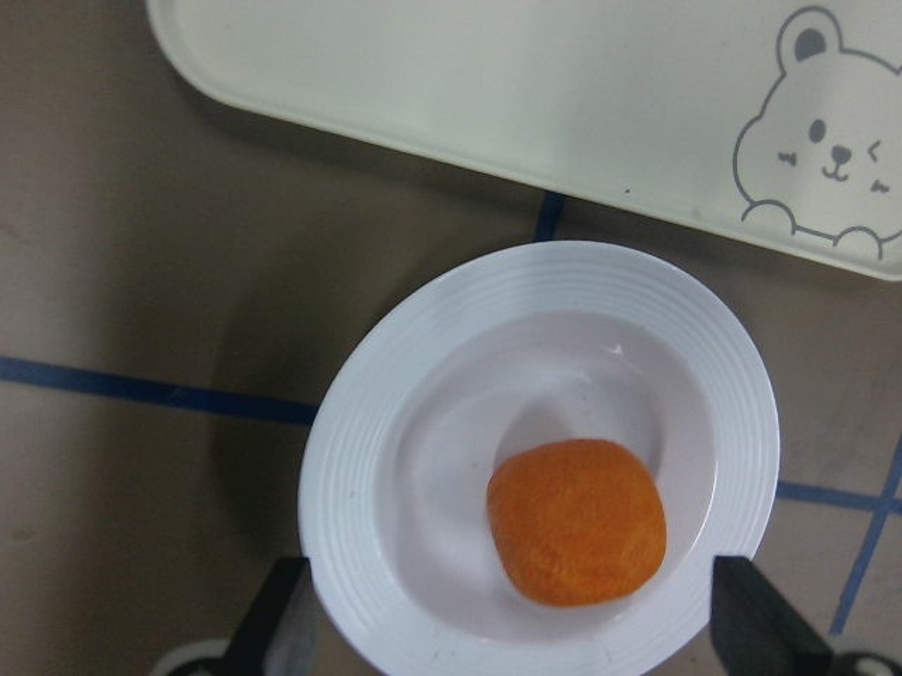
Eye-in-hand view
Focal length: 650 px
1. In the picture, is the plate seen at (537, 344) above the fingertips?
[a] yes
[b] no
a
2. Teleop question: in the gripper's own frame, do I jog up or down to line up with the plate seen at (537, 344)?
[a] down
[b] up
b
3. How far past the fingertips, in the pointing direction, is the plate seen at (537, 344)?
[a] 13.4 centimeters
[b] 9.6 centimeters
a
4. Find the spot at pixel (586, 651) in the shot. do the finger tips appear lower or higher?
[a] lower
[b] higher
b
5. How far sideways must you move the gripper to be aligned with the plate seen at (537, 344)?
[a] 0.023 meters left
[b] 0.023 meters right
b
